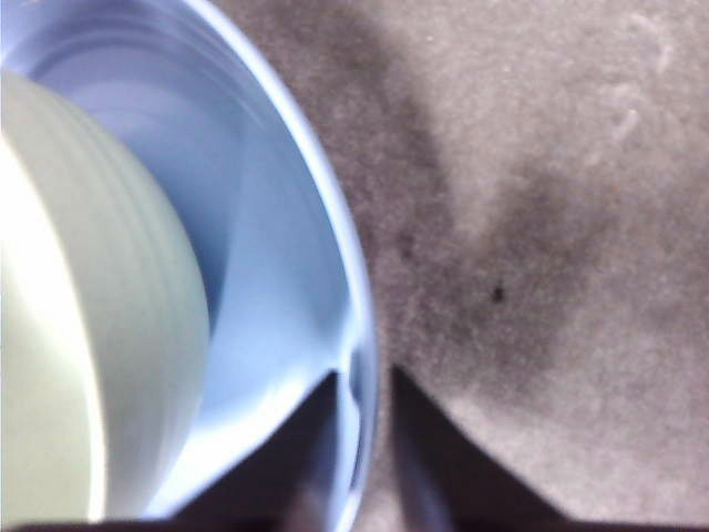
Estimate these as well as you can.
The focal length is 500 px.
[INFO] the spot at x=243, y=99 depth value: 4.9 inches
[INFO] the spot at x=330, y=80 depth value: 4.7 inches
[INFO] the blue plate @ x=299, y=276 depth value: 5.1 inches
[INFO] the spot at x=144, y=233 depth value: 4.3 inches
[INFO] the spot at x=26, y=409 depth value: 5.6 inches
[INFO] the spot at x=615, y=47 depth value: 3.7 inches
